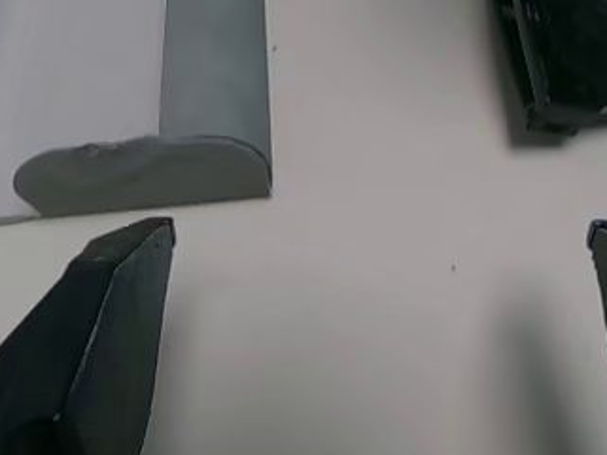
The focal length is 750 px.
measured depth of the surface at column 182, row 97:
16.3 cm
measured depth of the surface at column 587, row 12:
17.8 cm
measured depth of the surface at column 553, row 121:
16.9 cm
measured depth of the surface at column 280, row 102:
19.0 cm
